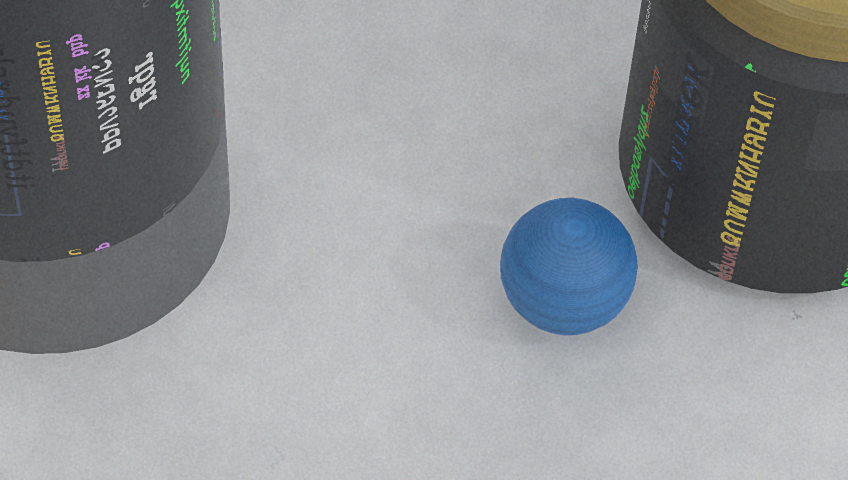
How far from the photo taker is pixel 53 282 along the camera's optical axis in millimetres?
564

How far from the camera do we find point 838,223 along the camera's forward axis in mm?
575

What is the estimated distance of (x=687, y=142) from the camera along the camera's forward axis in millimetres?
571

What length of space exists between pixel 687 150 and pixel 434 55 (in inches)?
3.85

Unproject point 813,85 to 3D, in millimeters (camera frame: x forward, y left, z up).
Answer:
(533, -85, 34)

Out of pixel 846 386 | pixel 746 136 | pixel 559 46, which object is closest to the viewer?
pixel 746 136

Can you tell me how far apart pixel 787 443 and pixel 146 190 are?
0.537ft

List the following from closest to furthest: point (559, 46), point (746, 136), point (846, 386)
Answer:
point (746, 136) < point (846, 386) < point (559, 46)

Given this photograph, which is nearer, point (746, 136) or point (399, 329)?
point (746, 136)

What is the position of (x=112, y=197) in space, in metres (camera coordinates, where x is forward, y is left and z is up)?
(0.545, 0.069, 0.009)

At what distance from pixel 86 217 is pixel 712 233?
151 mm

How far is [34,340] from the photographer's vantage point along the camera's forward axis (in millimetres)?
584

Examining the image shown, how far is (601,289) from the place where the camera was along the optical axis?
1.885 ft

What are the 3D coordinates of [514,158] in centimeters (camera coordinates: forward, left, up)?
(62.7, -2.3, 2.1)

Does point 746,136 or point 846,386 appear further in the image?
point 846,386

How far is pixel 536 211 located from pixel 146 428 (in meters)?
0.106

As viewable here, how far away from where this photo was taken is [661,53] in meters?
0.562

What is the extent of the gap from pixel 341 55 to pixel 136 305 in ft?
0.327

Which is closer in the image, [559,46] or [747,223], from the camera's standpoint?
[747,223]

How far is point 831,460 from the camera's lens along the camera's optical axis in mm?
580

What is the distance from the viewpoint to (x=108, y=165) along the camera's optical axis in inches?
21.07

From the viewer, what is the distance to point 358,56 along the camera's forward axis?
2.114 ft

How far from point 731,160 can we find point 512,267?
58 mm
